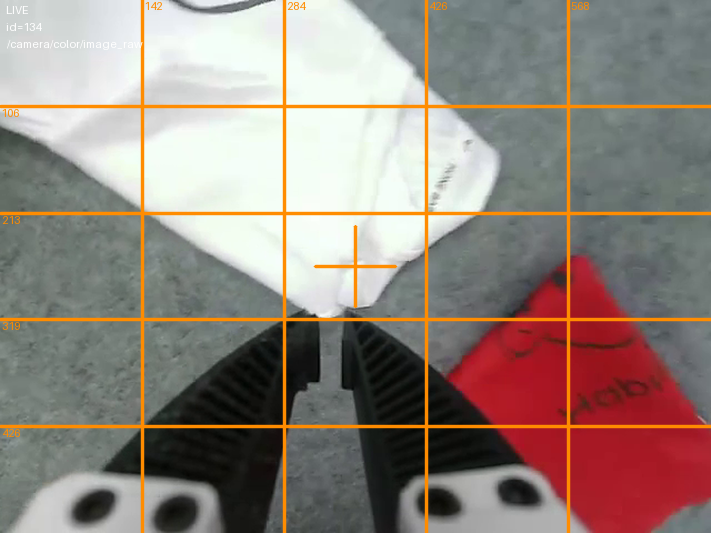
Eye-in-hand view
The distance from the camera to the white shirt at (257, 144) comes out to 231 mm.
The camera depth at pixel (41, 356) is 240 mm.
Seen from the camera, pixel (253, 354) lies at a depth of 115 mm.
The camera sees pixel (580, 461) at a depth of 291 mm.
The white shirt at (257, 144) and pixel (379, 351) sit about 144 mm from each other.
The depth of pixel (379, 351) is 117 mm.
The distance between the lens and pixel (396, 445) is 88 mm.
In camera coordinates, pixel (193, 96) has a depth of 220 mm.
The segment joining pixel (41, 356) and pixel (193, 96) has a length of 142 mm.
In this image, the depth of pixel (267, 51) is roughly 220 mm.
